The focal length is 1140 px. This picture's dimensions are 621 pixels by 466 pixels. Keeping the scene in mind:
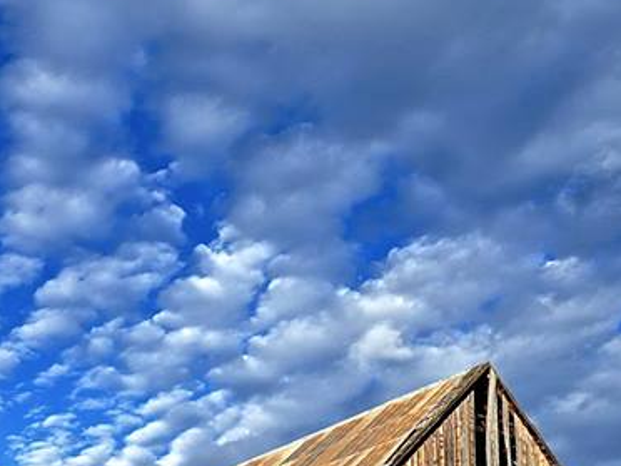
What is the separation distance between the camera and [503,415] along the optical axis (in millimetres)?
31143

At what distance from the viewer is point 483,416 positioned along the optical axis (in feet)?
101

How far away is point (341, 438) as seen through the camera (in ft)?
115

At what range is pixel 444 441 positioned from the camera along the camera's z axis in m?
29.4

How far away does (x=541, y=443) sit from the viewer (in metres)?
31.6

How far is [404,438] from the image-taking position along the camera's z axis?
1134 inches

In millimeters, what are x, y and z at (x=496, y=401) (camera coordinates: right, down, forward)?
(5177, 4757, 31160)

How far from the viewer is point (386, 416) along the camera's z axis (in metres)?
33.6

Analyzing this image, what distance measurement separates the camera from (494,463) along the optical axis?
30.3 meters

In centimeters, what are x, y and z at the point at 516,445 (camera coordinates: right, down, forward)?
(574, 597, 3107)

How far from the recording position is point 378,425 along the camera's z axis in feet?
109
